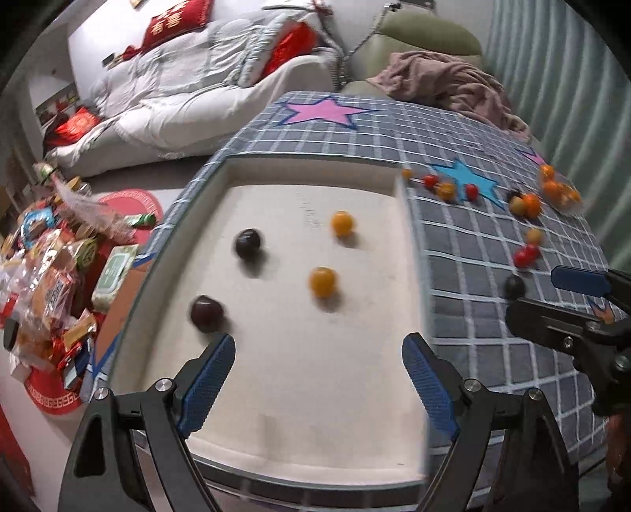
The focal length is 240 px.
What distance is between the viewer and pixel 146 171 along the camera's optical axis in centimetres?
130.3

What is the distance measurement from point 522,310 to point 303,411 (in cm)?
20.4

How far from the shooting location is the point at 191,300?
183 mm

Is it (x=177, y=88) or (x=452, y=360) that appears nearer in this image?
(x=452, y=360)

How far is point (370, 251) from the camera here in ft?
0.696

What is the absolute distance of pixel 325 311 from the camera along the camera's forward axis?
0.179 m

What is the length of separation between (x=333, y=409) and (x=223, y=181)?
0.853ft

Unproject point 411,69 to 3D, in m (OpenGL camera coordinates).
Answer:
(0.364, 0.785, -0.659)

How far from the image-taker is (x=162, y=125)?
92.7 cm

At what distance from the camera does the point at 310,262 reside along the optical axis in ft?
0.670

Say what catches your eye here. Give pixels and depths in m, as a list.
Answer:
- white tray [355, 386]: 0.147 m
- white sofa [189, 99]: 0.908 m
- pink blanket [454, 83]: 0.660 m

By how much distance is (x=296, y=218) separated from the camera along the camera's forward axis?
0.236m

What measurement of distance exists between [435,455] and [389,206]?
0.238 m

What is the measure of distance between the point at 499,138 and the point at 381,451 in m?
0.721

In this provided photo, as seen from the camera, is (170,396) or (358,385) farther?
(358,385)

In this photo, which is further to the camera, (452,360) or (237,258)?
(237,258)

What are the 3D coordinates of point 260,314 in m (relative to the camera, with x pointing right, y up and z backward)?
(-0.043, -0.034, -0.176)

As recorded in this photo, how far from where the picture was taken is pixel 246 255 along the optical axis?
0.192 metres
